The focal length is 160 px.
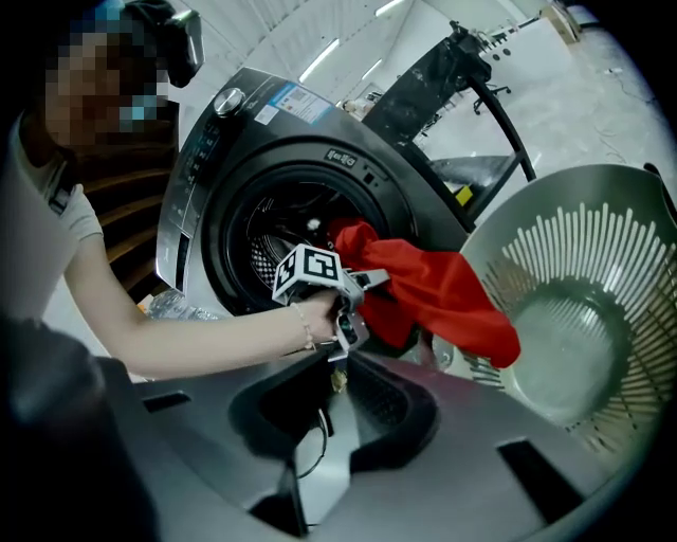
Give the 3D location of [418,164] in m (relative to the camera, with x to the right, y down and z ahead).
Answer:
(0.242, -0.331, 0.411)

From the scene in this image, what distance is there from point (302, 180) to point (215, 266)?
27.6 cm

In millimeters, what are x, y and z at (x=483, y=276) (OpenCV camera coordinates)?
(239, 10, 212)

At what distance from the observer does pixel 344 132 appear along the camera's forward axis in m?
0.241

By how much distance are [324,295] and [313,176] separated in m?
0.226

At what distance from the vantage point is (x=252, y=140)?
223mm

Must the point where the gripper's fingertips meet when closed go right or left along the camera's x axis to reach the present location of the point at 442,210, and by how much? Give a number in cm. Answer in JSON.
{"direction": "right", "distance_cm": 25.0}

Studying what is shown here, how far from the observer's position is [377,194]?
0.302 m

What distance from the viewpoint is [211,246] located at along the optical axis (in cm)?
29.6

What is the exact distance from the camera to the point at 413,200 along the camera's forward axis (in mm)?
309

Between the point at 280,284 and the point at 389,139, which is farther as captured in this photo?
the point at 389,139

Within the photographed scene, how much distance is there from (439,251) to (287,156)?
1.327 ft

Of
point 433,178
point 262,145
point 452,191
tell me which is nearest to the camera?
point 262,145

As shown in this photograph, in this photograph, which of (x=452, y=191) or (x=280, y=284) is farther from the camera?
(x=452, y=191)

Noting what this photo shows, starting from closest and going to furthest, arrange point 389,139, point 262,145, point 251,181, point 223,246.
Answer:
1. point 262,145
2. point 251,181
3. point 223,246
4. point 389,139

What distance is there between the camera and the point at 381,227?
0.333 meters

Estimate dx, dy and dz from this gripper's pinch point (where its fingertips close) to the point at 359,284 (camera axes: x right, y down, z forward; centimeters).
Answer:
(3.5, -3.3, 13.3)

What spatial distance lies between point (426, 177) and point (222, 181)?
0.560 m

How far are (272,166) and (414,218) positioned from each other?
0.309 metres

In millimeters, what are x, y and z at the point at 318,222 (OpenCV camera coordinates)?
(-106, -237, 760)

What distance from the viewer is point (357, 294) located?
22.1 cm

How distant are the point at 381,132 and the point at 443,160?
85.0 centimetres

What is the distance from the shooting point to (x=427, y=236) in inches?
13.60

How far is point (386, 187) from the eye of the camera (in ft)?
0.973

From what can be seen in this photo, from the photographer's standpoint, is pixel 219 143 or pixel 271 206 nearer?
pixel 219 143

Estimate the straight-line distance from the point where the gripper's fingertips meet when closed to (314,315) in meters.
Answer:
0.095
